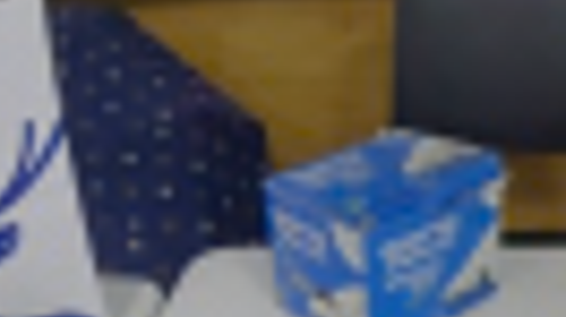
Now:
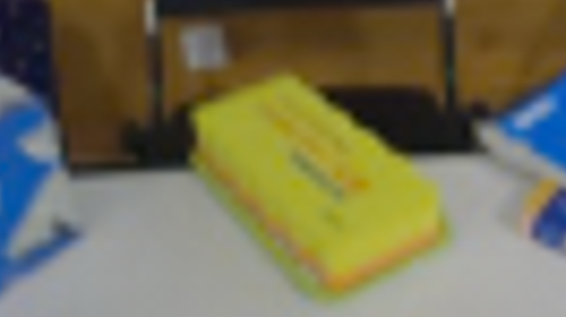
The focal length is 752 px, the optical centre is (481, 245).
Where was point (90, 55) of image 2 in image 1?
hidden
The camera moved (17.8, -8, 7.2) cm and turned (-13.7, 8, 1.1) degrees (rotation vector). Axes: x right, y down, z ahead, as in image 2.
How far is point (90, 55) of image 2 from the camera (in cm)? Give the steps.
Same point in image 1: hidden, so can't triangulate
Estimated depth ≈ 137.1 cm
